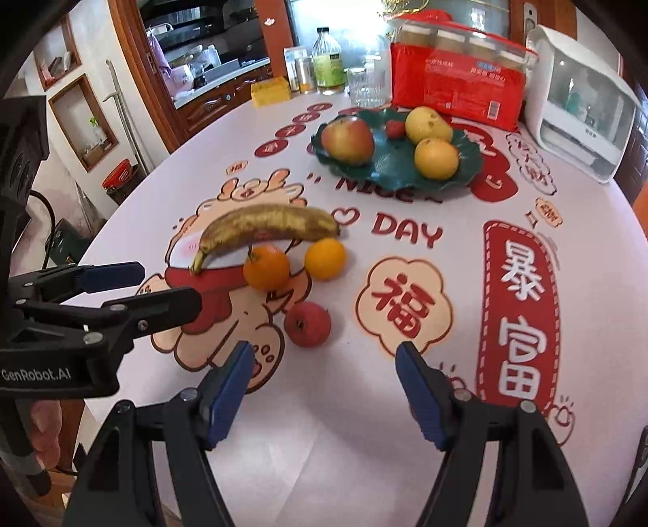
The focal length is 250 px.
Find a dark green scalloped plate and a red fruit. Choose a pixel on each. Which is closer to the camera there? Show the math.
Dark green scalloped plate: pixel (392, 171), depth ≈ 27.9 cm
Red fruit: pixel (307, 322), depth ≈ 16.4 cm
Comparison: 16.4 < 27.9
Closer: red fruit
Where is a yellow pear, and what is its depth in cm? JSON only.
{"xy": [424, 123], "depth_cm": 25.6}
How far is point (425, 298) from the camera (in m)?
0.19
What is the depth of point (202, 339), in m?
0.20
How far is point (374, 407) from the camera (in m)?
0.15
